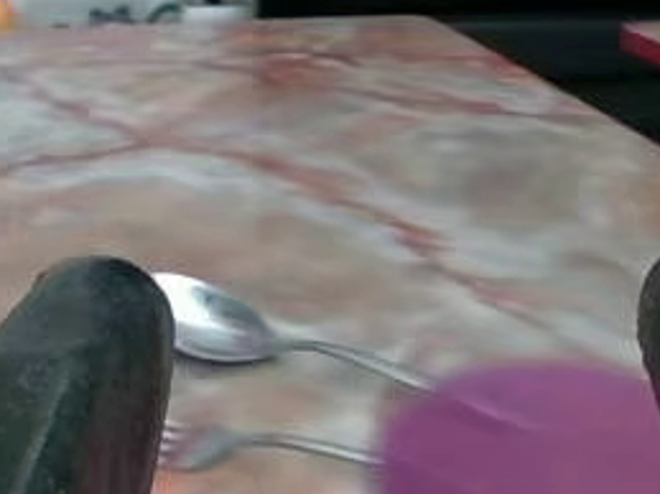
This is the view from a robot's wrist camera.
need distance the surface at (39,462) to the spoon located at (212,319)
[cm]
Around 35.5 centimeters
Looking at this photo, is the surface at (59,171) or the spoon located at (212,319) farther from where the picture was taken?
The surface at (59,171)
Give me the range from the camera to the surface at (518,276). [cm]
Around 46.6 centimeters
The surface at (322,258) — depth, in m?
Around 0.485 meters
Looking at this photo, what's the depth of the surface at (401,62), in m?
Around 0.871 meters
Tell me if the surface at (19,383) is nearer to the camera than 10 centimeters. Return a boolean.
True
